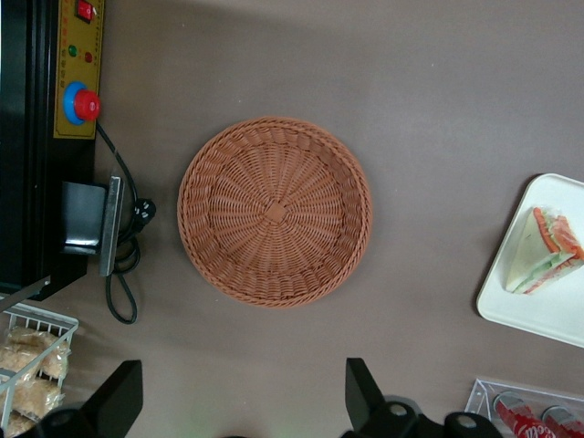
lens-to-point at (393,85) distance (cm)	54.0
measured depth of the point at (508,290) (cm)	60.0
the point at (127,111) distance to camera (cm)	55.1
